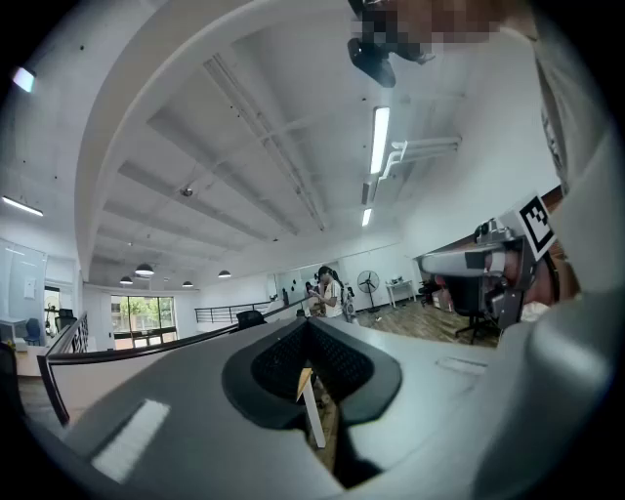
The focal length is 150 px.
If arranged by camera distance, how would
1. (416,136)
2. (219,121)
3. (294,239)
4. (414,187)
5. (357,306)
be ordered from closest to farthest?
(219,121) → (416,136) → (414,187) → (357,306) → (294,239)

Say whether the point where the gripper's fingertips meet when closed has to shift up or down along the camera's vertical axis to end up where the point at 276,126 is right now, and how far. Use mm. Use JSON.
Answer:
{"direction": "up", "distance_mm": 1751}

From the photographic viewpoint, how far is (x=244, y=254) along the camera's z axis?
6.773 metres

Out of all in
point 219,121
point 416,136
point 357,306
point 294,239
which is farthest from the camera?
point 294,239

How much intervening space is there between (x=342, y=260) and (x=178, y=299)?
7851mm

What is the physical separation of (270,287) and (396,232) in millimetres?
5880

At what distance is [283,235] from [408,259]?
5282 mm

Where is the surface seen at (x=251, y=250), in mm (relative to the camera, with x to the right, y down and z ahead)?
(-2764, 152, 6747)

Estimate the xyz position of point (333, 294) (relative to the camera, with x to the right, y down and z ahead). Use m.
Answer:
(0.323, 0.635, 1.910)

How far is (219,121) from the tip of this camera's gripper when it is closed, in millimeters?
2726

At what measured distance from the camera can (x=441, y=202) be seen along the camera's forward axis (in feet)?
8.754

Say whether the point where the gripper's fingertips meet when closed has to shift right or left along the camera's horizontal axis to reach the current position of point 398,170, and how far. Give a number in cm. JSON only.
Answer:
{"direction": "right", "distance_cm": 165.6}

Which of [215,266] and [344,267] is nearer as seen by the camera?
[344,267]

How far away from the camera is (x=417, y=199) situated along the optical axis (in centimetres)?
368.3

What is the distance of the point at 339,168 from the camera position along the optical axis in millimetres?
2936

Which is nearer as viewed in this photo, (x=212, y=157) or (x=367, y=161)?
(x=212, y=157)

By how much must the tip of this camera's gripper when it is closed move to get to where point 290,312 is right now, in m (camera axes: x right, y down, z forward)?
(-0.362, 1.180, 2.498)

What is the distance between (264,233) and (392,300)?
5670 millimetres

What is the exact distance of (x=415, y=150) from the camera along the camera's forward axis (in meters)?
1.746

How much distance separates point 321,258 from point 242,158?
456.7 centimetres

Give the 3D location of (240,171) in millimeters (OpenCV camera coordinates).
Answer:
(-1400, -1552, 2651)

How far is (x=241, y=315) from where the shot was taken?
4.283 ft

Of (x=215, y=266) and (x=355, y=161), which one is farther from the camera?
(x=215, y=266)

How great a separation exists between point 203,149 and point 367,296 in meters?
6.216

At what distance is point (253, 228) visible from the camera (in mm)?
5344

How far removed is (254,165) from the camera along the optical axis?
8.523ft

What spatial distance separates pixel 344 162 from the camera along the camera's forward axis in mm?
2783
